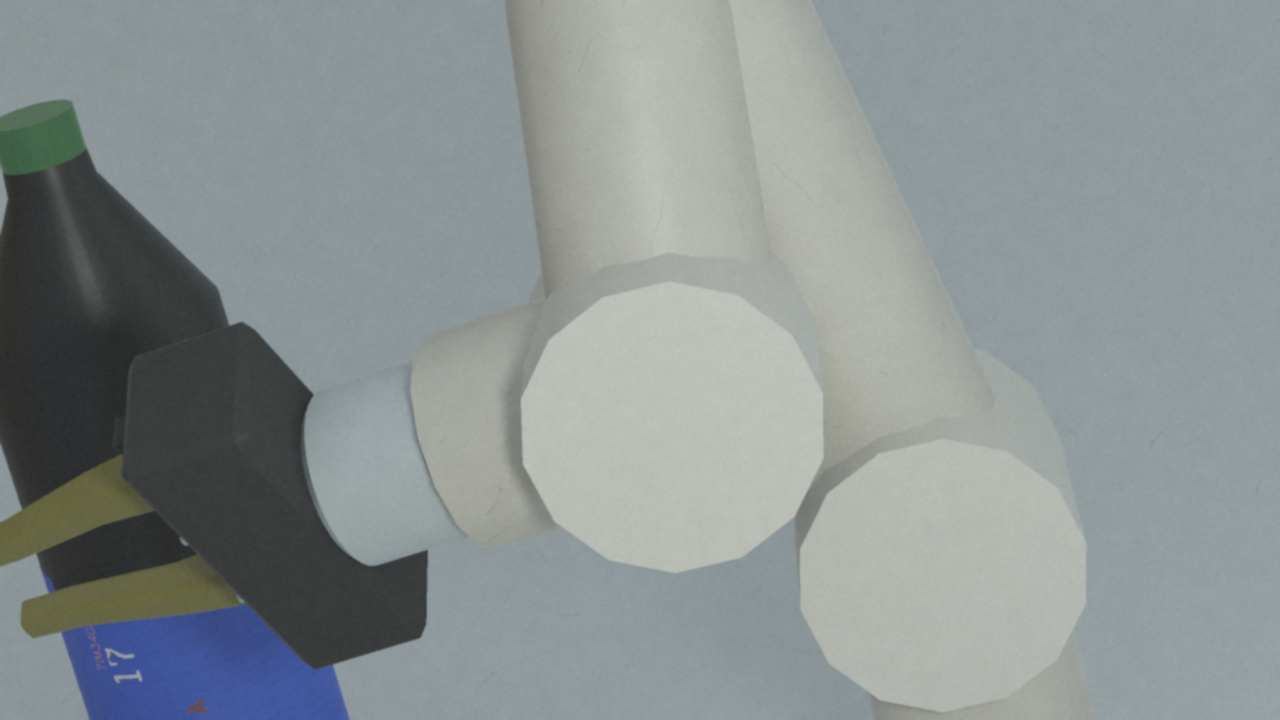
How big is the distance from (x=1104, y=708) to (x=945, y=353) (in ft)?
0.953

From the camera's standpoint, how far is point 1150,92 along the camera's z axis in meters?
2.382

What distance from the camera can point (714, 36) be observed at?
1372 mm

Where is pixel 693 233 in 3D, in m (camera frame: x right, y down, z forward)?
(0.016, -0.037, 1.361)

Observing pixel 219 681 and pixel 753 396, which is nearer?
pixel 753 396

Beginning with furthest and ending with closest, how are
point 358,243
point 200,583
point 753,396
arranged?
point 358,243 → point 200,583 → point 753,396

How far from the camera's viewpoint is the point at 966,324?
83.29 inches

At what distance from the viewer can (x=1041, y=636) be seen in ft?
4.680

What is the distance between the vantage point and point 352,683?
1.894 metres

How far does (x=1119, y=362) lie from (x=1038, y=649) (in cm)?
60.1

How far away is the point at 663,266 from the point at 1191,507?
0.539m

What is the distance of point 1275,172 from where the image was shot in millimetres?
2207

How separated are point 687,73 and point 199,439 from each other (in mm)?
180

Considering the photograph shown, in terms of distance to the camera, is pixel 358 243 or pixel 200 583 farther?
pixel 358 243

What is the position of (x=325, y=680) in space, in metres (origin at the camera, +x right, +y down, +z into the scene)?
(-0.111, 0.113, 1.650)

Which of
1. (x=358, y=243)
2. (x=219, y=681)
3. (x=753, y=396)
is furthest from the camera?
(x=358, y=243)

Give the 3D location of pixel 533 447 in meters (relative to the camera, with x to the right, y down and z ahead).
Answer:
(-0.031, 0.025, 1.349)

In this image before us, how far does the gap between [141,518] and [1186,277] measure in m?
0.657

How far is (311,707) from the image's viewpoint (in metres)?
1.640

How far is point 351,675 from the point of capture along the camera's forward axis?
1.902 meters

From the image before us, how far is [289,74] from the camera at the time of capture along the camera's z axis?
2.896 metres

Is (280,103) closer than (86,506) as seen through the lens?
No

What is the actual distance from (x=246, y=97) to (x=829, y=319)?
149.7 centimetres
